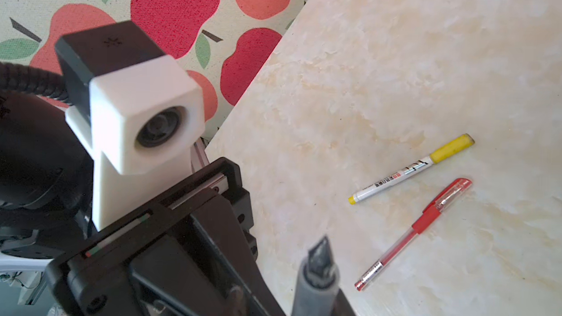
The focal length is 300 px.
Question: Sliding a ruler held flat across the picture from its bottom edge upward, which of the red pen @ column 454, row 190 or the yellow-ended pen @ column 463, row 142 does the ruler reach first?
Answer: the red pen

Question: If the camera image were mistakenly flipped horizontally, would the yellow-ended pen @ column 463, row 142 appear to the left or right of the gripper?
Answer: left

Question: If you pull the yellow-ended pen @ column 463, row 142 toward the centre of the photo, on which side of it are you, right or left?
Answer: left

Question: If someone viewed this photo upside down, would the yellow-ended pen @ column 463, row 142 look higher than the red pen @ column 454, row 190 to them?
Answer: no

